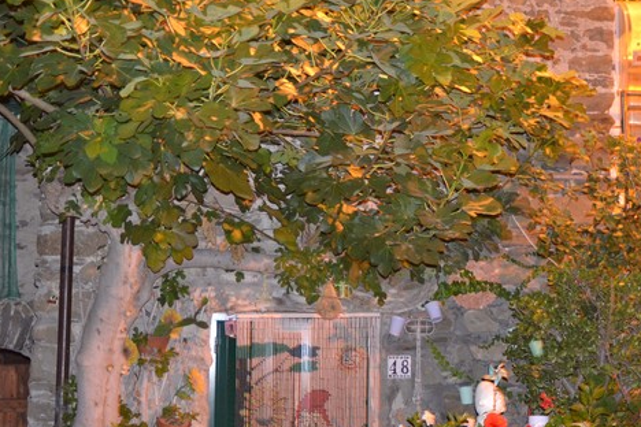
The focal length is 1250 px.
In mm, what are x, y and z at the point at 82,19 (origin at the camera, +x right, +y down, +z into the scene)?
(-1186, -966, 6250)

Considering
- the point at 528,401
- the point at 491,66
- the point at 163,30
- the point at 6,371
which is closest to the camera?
the point at 163,30

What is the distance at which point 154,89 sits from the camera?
6.41 metres

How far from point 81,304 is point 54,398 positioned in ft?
2.59

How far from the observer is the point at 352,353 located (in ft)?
33.9

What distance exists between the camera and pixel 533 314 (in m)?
9.51

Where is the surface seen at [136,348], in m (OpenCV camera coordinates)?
(-1.44, 1.06, 9.78)

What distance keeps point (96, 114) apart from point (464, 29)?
2.13 metres

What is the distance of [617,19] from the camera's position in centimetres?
1106

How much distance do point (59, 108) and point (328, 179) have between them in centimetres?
170

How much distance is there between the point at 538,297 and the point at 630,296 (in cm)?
83

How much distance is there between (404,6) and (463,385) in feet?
14.4

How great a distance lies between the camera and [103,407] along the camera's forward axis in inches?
354

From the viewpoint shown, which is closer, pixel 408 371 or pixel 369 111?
pixel 369 111

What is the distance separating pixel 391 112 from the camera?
7.36 m

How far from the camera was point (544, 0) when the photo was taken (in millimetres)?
10566

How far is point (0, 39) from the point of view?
714cm

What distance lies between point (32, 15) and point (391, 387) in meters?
4.86

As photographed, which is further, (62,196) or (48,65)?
(62,196)

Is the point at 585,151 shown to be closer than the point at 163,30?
No

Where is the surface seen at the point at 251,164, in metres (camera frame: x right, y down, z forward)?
(-0.43, -0.30, 7.70)

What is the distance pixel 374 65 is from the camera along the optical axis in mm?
7237

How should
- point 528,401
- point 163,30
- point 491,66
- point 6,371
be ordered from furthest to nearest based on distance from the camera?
1. point 6,371
2. point 528,401
3. point 491,66
4. point 163,30
